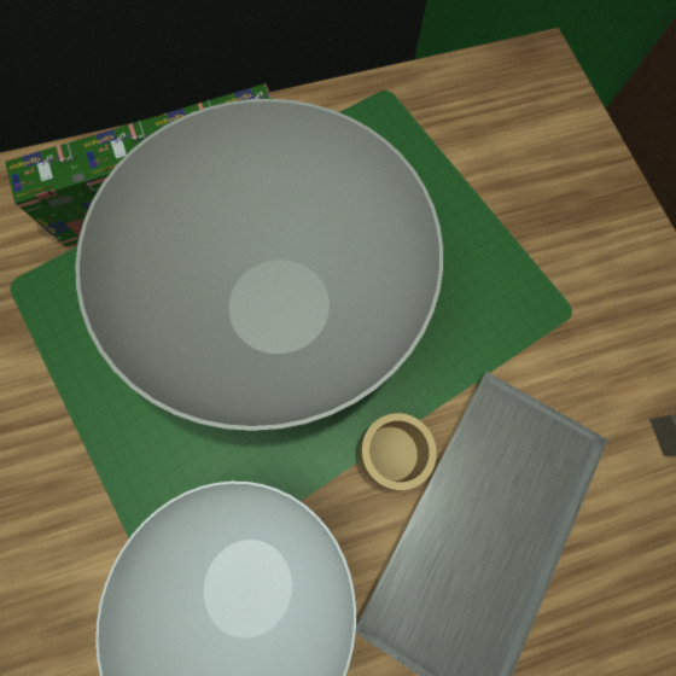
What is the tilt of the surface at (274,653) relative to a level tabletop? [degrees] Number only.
52

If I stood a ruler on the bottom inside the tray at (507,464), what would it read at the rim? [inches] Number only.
0.4

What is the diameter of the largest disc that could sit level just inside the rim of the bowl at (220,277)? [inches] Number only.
8.1

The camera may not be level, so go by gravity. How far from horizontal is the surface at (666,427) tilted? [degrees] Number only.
90

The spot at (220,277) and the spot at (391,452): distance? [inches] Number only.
7.2

